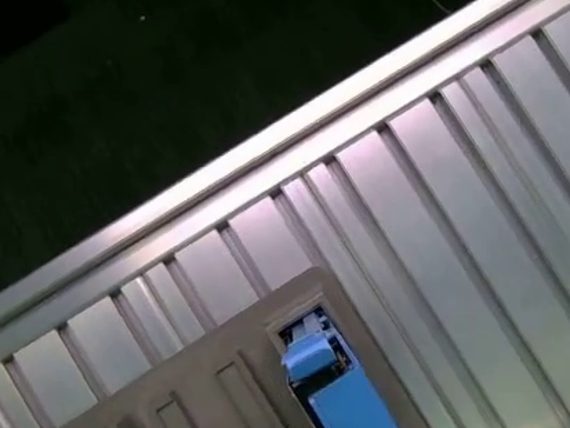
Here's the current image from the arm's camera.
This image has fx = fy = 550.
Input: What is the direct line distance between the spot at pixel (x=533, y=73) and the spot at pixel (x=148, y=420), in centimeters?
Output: 32.5 cm
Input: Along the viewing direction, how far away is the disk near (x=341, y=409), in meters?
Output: 0.182 m
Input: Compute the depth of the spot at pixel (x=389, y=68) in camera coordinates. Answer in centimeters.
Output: 35.0 cm
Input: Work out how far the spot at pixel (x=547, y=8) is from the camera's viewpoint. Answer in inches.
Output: 13.9 in
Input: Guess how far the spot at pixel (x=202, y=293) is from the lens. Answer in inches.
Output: 13.5 in
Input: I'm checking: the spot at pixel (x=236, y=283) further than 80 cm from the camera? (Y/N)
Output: N
